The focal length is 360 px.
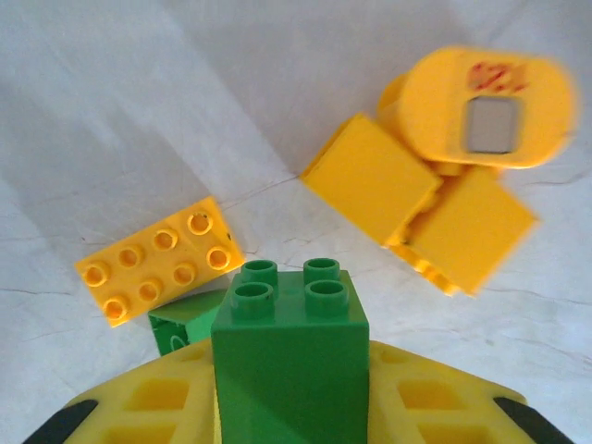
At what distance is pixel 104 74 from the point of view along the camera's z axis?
14.7 centimetres

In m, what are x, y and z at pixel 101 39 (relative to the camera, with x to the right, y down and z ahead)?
(-0.077, -0.074, 0.145)

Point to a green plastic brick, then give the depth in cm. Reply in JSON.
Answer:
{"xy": [291, 361], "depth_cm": 7.1}

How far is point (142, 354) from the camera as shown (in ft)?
0.543

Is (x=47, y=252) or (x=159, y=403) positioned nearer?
(x=159, y=403)

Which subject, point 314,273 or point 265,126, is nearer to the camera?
point 314,273

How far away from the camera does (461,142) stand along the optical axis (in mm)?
126

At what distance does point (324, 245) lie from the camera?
162 mm

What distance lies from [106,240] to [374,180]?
11.5 cm

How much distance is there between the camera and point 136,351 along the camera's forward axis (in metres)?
0.165

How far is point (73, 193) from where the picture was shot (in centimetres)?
15.4

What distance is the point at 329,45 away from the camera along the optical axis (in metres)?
0.150

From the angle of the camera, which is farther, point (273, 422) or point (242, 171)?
point (242, 171)

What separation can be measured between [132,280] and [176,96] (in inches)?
3.08

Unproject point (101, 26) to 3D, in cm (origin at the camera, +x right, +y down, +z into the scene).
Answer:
(-7.6, -7.9, 14.5)

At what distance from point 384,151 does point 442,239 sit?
0.126 ft

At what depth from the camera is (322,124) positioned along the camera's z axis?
15.4 centimetres

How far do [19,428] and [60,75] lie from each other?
161 millimetres
